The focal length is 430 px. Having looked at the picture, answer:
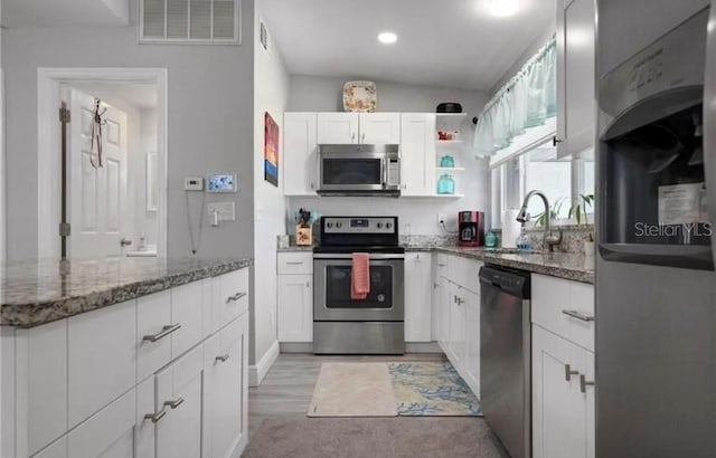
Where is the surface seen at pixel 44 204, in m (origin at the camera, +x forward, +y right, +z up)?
(2.92, -2.14, 0.16)

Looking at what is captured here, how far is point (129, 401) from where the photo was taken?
0.90 metres

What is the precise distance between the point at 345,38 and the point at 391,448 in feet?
9.67

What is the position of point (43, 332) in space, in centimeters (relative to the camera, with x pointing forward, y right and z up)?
(64, -47, -16)

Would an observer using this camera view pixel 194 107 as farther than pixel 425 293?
No

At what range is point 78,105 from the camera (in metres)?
3.12

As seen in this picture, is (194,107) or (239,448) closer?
(239,448)

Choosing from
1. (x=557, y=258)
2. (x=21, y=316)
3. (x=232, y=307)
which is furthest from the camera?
(x=557, y=258)

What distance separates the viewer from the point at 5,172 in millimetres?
2883

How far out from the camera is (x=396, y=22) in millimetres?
3131

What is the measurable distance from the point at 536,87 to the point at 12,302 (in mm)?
2830

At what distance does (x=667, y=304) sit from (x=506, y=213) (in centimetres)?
269

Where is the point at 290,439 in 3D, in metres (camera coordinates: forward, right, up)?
(2.14, -0.34, -1.06)

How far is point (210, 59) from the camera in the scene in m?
2.94

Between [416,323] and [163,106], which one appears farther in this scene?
[416,323]

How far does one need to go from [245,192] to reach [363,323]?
152 cm

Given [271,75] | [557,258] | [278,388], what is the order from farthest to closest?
[271,75] → [278,388] → [557,258]

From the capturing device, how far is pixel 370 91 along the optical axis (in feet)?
13.7

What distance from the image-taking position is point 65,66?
9.66ft

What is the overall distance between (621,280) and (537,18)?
269 centimetres

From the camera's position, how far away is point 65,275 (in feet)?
3.41

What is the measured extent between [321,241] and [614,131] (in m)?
3.41

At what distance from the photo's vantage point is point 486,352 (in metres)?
2.12
